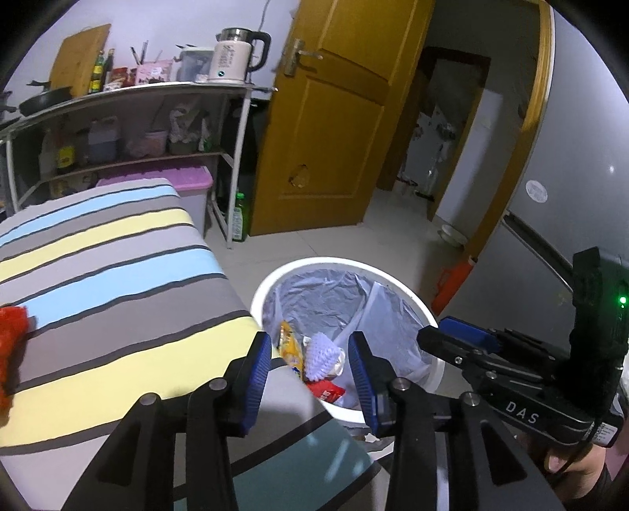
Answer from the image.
lens-to-pixel x=329, y=213 distance (millimeters)	1404
pixel of the yellow wrapper	x=291, y=348
white trash bin in view	Yes.
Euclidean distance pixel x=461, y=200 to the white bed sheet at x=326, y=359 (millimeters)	Not in view.
